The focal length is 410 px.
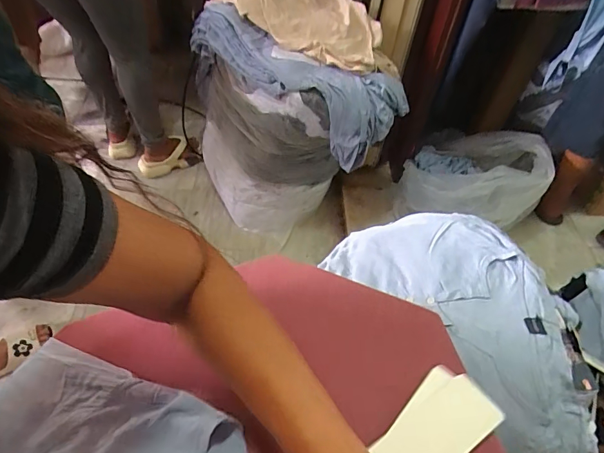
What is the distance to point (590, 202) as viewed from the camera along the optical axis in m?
1.60

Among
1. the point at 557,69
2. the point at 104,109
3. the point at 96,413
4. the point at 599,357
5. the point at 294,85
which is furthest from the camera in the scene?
the point at 104,109

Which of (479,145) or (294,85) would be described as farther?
(479,145)

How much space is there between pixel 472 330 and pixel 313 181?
100.9 cm

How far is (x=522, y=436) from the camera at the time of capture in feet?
1.63

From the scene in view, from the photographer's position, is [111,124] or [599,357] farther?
[111,124]

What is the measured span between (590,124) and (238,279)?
1.53 metres

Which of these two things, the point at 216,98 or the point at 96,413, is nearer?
the point at 96,413

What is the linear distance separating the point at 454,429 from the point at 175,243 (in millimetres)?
260

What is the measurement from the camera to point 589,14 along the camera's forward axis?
1.28 m

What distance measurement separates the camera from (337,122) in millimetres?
1185

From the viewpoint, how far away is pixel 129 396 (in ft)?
1.10

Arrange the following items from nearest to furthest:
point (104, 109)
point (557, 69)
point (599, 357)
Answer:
point (599, 357)
point (557, 69)
point (104, 109)

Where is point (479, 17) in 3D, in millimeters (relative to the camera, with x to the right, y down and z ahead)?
(585, -688, 1400)

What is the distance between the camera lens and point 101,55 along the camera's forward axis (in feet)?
4.57

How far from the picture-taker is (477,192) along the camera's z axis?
1.36 metres

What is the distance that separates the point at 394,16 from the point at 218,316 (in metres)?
1.43

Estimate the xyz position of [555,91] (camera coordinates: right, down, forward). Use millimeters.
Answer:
(875, -465, 1461)

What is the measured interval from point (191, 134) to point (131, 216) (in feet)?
5.63

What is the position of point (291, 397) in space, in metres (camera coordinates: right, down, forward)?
(-0.007, 0.114, 0.270)

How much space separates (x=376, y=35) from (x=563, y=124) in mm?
768

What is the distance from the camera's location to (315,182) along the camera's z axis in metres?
1.52

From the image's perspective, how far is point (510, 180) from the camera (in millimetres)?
1337
